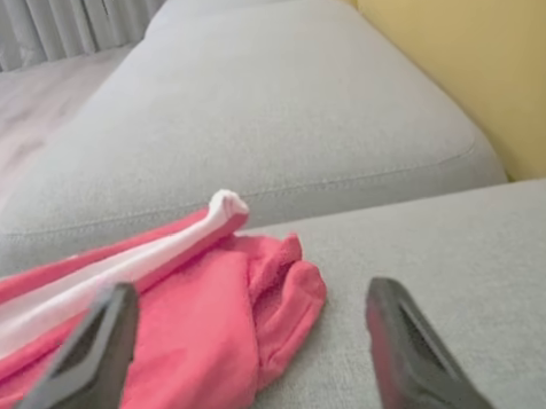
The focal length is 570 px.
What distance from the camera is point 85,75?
2966 mm

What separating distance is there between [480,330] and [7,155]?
1988 mm

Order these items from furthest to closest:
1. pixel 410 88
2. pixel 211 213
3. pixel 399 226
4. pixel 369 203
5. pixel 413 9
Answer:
1. pixel 413 9
2. pixel 410 88
3. pixel 369 203
4. pixel 399 226
5. pixel 211 213

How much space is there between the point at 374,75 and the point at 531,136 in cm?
23.0

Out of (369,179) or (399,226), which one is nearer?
(399,226)

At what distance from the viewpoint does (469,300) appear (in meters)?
0.286

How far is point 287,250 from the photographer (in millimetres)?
302

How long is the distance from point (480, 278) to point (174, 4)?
1935 millimetres

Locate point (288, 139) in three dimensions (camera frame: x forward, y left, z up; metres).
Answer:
(0.600, -0.016, 0.068)

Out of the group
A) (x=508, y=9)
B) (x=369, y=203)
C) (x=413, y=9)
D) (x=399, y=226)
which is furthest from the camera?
(x=413, y=9)

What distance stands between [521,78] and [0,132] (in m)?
2.144

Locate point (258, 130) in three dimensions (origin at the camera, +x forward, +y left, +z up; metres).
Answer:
(0.625, 0.016, 0.081)

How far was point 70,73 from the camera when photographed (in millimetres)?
3040

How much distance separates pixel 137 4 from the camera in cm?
349.3

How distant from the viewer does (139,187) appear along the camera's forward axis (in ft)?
1.896

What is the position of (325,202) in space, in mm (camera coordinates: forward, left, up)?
(546, -50, 2)

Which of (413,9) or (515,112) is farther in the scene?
(413,9)

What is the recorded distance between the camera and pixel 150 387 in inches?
8.70

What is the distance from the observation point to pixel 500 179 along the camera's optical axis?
575 mm

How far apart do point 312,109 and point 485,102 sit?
0.213 metres

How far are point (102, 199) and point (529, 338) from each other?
0.437 meters

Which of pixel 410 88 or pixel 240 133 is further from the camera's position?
pixel 410 88

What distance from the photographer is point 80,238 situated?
21.82 inches
